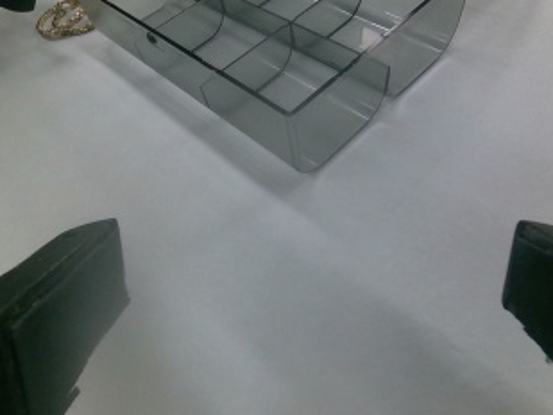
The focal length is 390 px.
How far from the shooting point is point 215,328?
146 mm

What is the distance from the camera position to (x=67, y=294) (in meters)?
0.067

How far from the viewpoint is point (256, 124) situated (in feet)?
0.543

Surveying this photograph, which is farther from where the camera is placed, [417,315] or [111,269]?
[417,315]

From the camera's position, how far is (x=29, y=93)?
0.238 meters

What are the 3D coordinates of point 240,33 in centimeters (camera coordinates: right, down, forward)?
(-2.2, -10.6, 23.5)

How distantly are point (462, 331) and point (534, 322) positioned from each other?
53mm

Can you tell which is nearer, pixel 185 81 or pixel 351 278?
pixel 351 278

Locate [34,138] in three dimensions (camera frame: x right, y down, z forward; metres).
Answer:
(-0.135, -0.038, 0.215)

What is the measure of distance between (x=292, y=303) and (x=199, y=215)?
0.058 meters

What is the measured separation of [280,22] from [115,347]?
6.85 inches

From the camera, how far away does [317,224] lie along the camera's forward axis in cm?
16.2

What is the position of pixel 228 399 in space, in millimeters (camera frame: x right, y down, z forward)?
(-17, 66, 132)

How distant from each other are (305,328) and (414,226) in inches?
2.36

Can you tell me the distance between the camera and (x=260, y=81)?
211mm

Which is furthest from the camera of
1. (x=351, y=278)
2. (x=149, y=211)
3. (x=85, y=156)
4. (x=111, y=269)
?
(x=85, y=156)

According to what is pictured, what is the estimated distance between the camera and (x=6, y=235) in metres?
0.183

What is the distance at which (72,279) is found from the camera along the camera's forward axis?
69 millimetres

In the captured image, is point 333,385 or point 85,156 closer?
point 333,385

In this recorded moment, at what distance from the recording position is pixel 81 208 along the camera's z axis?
0.185 meters

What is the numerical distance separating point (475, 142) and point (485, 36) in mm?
76

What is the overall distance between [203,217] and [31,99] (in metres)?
0.149

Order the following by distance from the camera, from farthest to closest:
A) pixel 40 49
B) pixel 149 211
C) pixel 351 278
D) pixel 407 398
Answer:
1. pixel 40 49
2. pixel 149 211
3. pixel 351 278
4. pixel 407 398
